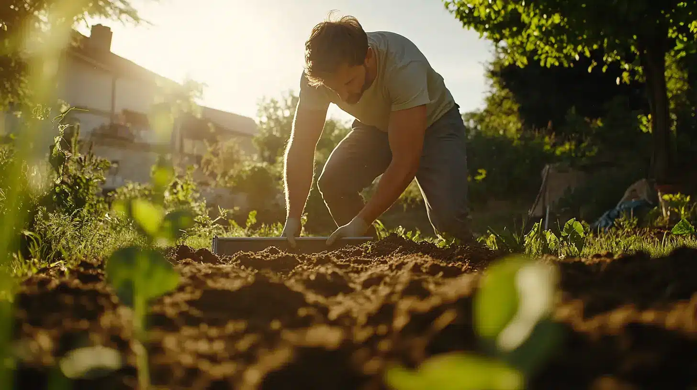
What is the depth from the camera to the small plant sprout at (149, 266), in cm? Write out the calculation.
Opposite edges: (161, 160), (139, 389)
Physical span across the line of sight ≈ 21.5 cm
Span in pixels = sqrt((161 - 139)^2 + (389 - 160)^2) = 230 px
Focal length ≈ 550 px
Distance = focal length * physical span / span in pixels = 550 * 21.5 / 230 = 51.4 cm
